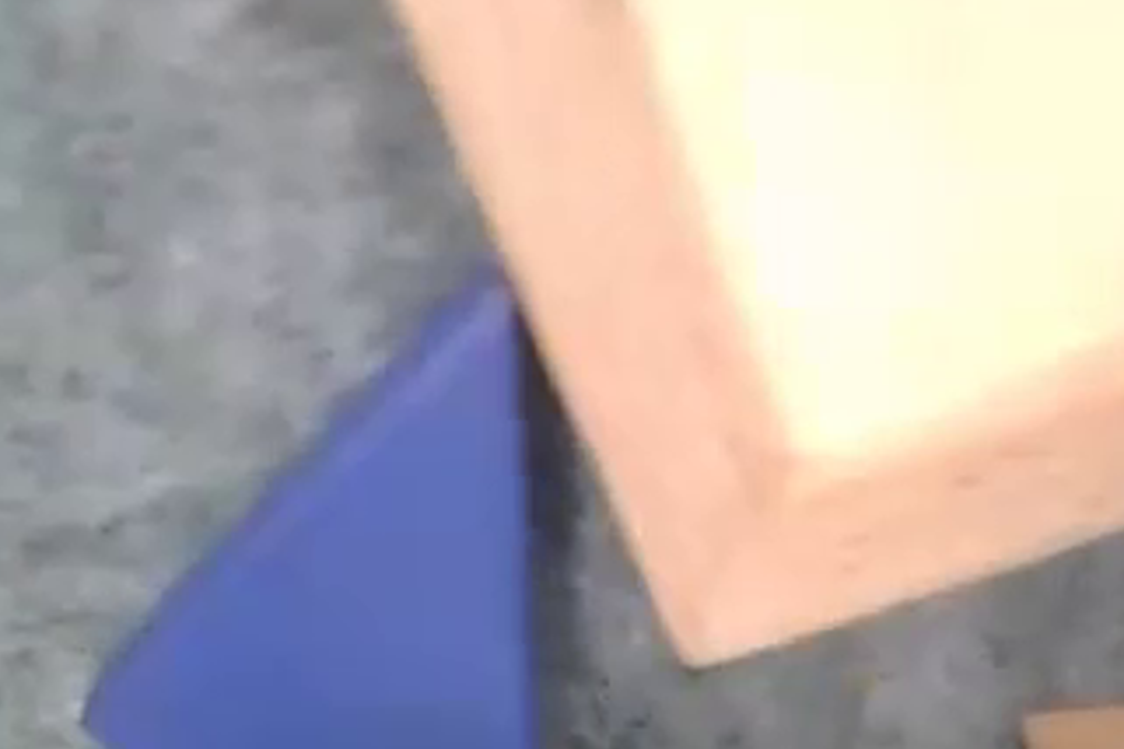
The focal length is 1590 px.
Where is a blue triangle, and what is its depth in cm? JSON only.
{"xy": [341, 656], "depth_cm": 11.5}
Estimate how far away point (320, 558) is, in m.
0.111
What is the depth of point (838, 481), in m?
0.110
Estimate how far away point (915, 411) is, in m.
0.108
